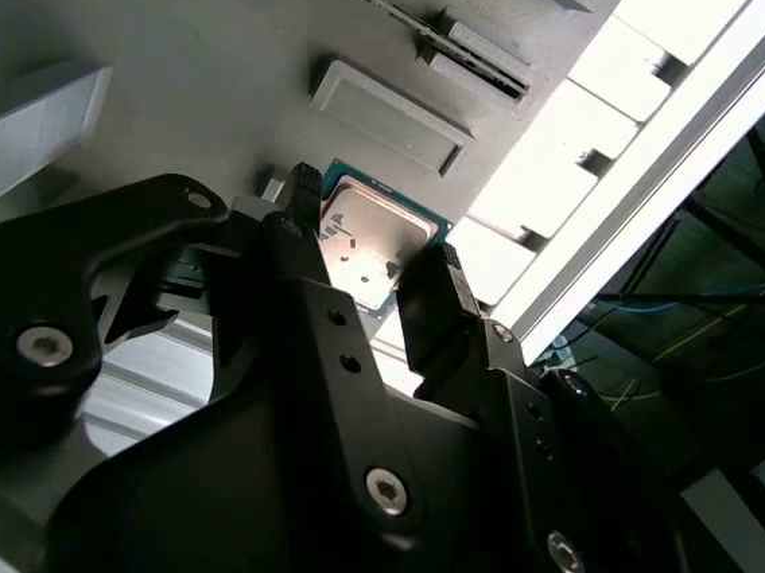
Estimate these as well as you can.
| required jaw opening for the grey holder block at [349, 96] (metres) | 0.018 |
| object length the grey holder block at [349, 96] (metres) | 0.056 |
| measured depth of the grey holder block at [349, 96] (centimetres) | 18.2 |
